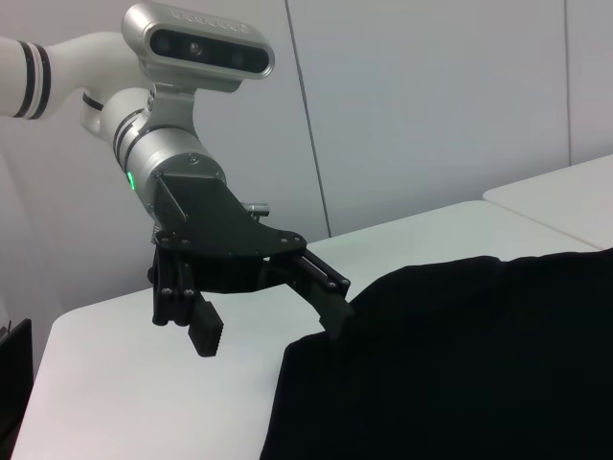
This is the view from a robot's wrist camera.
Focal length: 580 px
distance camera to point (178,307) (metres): 0.29
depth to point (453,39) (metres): 0.81
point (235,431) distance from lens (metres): 0.45
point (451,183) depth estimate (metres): 0.89
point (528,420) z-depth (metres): 0.39
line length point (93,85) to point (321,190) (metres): 0.45
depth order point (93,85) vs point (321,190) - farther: point (321,190)
